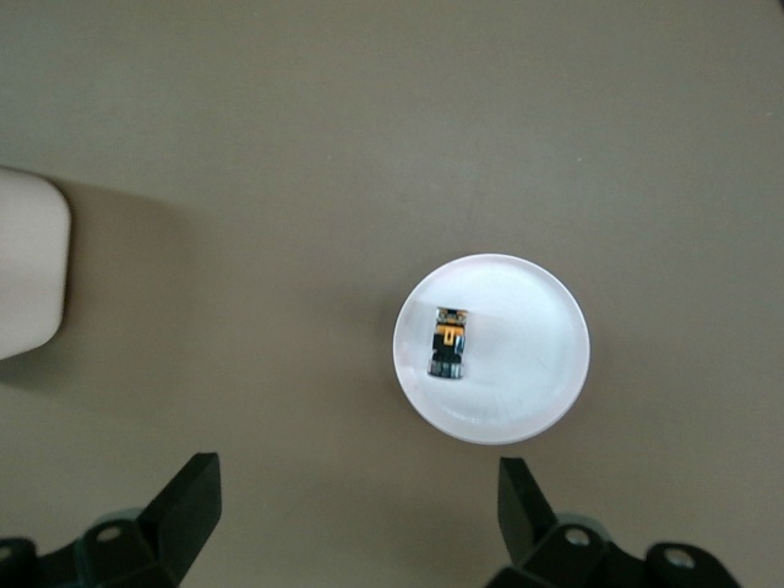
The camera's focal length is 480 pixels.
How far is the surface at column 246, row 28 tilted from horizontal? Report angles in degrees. About 0°.
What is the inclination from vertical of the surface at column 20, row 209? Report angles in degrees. About 16°.
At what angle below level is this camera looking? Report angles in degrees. About 78°.
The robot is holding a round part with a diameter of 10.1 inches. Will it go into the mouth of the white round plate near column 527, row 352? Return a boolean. False
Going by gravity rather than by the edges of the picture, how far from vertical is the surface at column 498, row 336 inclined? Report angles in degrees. About 89°.
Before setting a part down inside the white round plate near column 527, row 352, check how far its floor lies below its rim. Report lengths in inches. About 0.5 inches.
